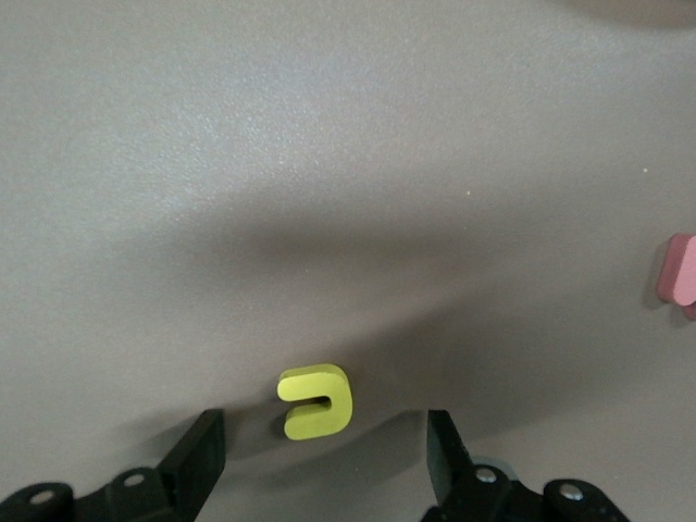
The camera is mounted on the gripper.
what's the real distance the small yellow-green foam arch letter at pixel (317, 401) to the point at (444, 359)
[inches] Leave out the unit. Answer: 1.9
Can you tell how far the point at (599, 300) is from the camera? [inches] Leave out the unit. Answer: 6.0
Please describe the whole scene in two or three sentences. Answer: A plain, slightly shiny grey surface fills most of the view, with soft shadows across it. A yellow-green curved piece sits near the bottom between two black gripper fingers. At the right edge, part of a pink object is visible.
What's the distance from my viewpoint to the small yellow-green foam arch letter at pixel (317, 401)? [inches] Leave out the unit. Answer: 5.9
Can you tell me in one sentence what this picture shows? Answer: A small yellow-green arch-shaped piece lies on a plain grey surface near two black gripper fingers, with part of a pink object at the right edge.
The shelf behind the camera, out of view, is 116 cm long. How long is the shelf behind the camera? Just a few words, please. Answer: 116 cm long
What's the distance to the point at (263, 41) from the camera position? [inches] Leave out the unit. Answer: 5.1
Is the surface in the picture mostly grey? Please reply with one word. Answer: Yes
